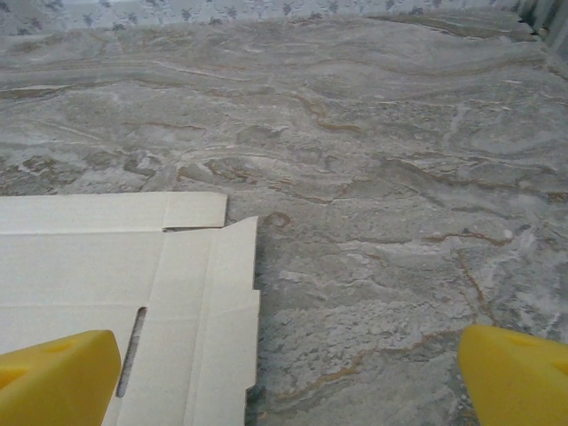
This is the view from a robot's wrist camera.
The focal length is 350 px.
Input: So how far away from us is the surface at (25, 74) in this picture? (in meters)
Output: around 0.320 m
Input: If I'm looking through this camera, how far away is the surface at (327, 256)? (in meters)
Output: around 0.181 m
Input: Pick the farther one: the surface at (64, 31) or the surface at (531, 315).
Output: the surface at (64, 31)
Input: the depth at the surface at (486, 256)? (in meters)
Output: around 0.176 m
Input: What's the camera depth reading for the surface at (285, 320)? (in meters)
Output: around 0.160 m
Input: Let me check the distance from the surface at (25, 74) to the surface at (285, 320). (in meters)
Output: around 0.341 m
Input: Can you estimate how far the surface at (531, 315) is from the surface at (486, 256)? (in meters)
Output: around 0.033 m
